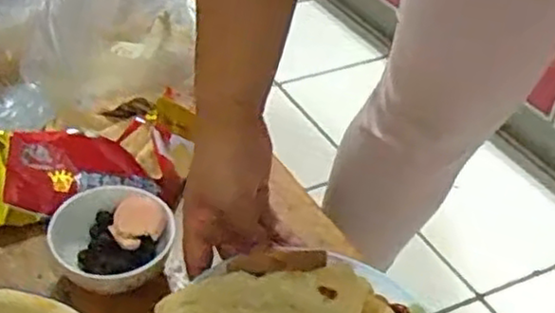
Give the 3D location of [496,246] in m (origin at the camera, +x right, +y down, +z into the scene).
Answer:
(0.370, 0.154, 1.259)

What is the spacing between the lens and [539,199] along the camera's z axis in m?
1.273

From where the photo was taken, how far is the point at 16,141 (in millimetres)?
570

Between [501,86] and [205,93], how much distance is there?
0.967 ft

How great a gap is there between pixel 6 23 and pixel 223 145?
0.416m

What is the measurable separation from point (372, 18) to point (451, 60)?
35.50 inches

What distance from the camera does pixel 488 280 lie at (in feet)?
4.084

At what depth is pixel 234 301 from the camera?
1.452 ft

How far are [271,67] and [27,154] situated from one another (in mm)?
224

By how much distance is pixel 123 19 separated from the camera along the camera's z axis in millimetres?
819

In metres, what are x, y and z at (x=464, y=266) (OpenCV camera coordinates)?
(0.316, 0.189, 1.257)

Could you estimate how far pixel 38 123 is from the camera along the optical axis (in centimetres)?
68.2

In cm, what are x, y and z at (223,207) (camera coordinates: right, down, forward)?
(-4.0, 3.7, 50.4)

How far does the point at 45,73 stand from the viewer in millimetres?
688

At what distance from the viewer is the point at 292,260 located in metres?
0.482

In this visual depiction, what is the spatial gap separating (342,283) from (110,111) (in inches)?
12.44

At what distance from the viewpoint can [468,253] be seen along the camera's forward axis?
1260mm
